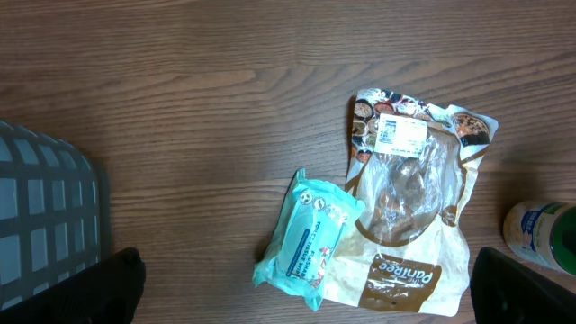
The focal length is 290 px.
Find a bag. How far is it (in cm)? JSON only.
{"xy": [320, 211], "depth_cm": 29.4}
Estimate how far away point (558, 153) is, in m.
0.332
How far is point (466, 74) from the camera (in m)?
0.333
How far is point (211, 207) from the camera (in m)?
0.315
